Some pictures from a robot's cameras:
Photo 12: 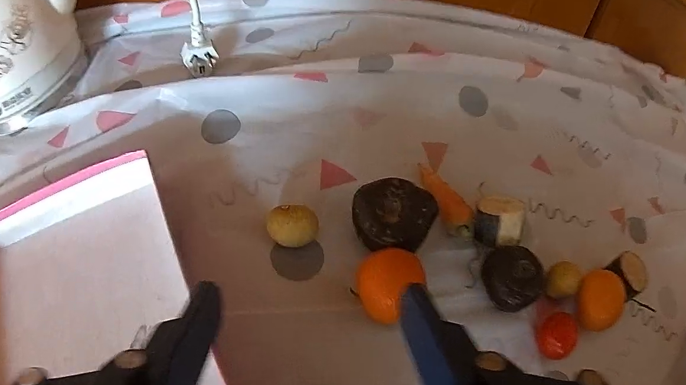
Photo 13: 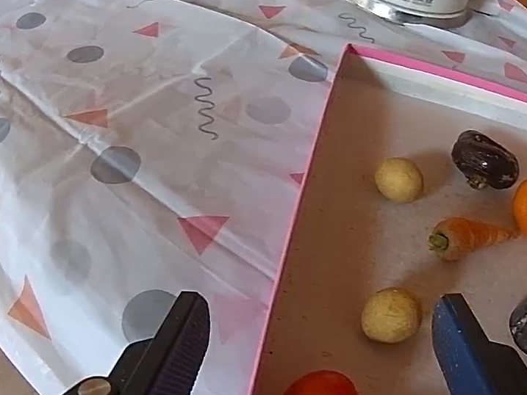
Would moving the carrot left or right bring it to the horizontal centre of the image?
left

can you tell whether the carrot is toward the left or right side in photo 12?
right

